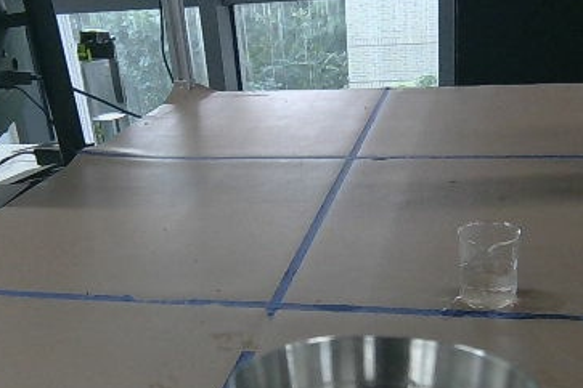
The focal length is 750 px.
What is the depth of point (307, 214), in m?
0.83
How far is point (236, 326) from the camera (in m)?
0.61
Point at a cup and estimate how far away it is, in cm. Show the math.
Position in the image: (479, 284)
Edges: (460, 265), (516, 265)
Apparent size = 516 - 460 = 56 px
Physical size ≈ 4.5 cm
Depth = focal length * physical size / apparent size = 750 * 4.5 / 56 = 60.3 cm
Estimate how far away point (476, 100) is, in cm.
122.8
